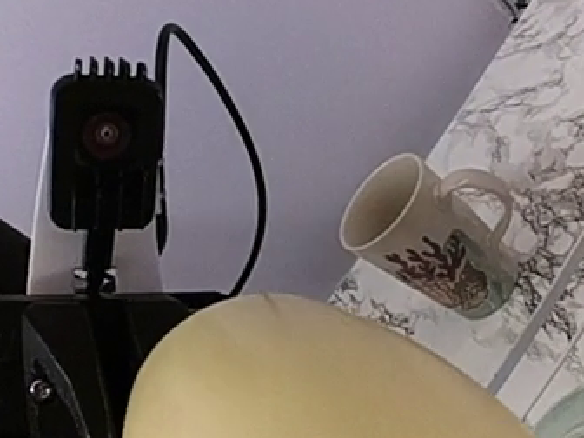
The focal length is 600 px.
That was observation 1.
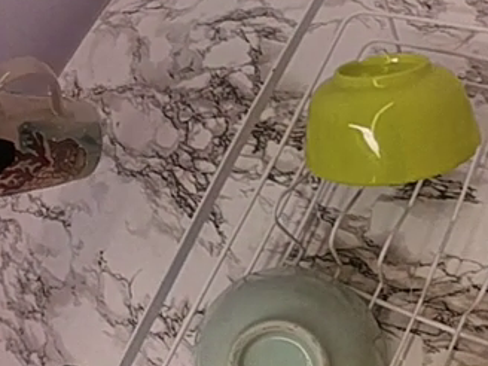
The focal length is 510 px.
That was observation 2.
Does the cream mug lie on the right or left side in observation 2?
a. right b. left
b. left
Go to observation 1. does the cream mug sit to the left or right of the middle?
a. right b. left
a. right
